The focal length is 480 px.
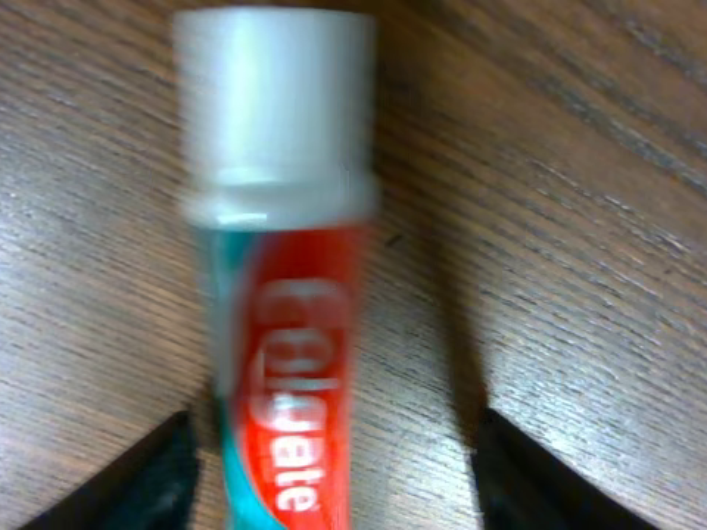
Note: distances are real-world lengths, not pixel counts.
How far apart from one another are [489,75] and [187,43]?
0.146 ft

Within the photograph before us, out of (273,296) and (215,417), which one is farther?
(215,417)

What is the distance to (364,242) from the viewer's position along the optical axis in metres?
0.082

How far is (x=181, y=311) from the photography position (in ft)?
0.287

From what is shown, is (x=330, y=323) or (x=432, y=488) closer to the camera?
(x=330, y=323)

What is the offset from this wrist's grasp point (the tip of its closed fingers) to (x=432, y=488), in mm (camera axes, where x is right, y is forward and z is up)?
(22, 13, -17)

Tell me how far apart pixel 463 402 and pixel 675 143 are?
59 mm

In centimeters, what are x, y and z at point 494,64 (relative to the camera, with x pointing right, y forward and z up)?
(2.1, 7.1, 3.0)

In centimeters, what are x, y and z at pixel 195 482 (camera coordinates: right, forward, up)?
(-3.1, 9.2, -4.3)

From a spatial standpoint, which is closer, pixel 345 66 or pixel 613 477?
pixel 345 66

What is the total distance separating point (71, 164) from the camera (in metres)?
0.076

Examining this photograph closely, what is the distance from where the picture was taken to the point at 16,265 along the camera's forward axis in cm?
8.3

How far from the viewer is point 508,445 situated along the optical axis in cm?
7.8

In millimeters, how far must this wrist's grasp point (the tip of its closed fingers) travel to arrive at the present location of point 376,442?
12

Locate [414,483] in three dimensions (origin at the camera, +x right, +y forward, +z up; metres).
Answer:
(0.014, 0.108, -0.049)

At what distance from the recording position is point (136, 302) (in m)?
0.087

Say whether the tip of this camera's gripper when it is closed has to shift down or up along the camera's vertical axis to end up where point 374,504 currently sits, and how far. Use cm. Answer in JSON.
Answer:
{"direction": "down", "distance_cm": 2.2}

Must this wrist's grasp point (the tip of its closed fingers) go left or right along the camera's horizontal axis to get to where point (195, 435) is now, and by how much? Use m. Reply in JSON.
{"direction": "left", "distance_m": 0.030}

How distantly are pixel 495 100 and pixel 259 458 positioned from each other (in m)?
0.065

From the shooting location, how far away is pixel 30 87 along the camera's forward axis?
0.232 ft

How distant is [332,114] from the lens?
0.215ft

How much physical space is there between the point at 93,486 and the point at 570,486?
0.212 ft

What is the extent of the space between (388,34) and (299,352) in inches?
1.86

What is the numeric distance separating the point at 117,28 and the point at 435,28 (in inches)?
1.80

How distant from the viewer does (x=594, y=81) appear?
0.236 feet
